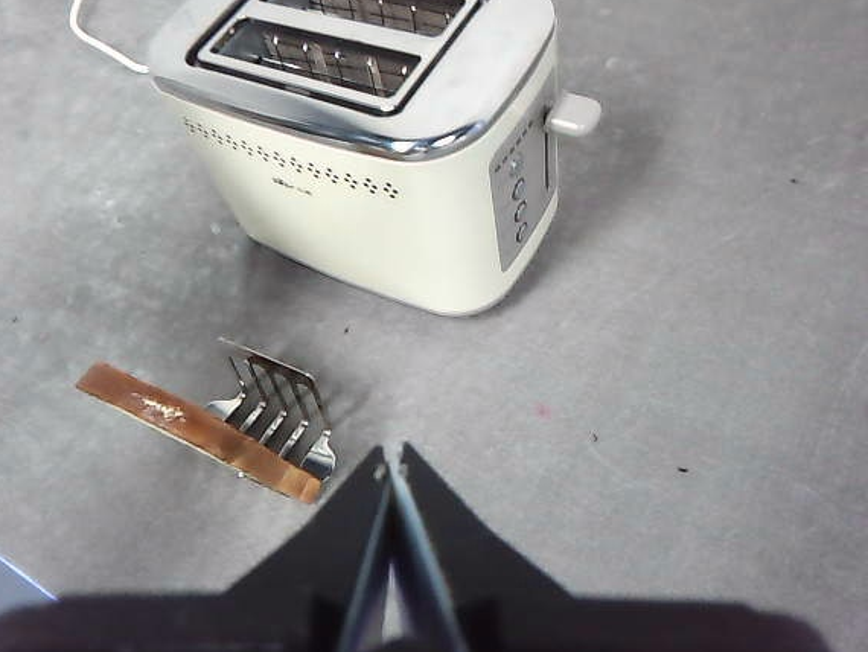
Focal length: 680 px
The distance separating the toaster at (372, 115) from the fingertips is 0.28 metres.
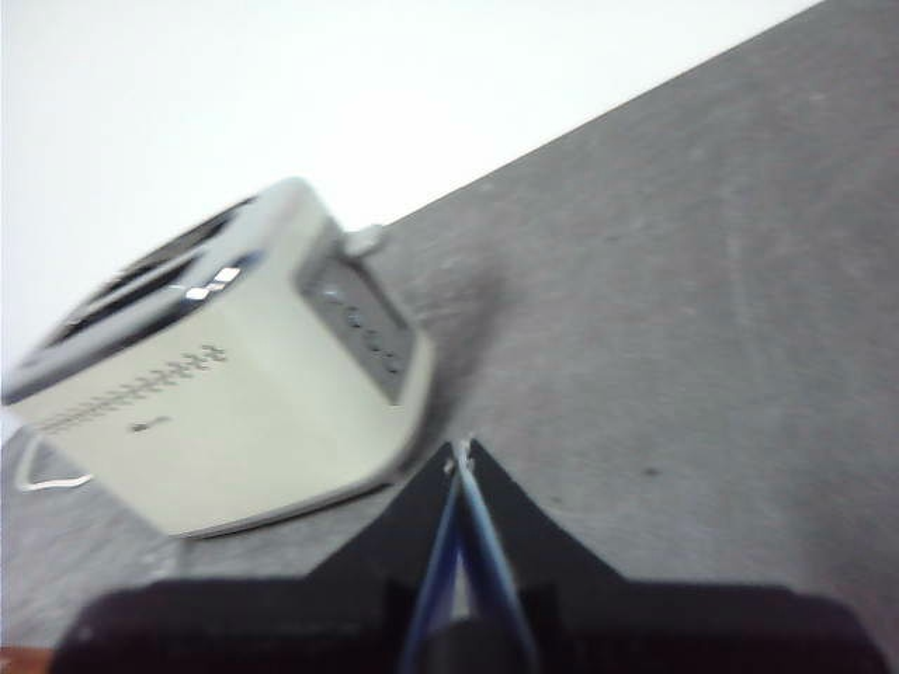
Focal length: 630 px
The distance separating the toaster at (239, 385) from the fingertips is 0.27 metres.
